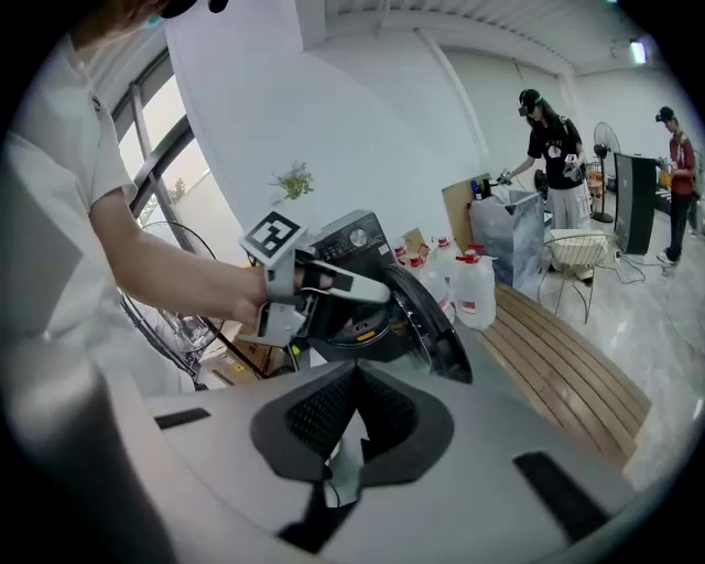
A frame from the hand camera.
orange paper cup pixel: No orange paper cup in this image
can see the machine: Yep
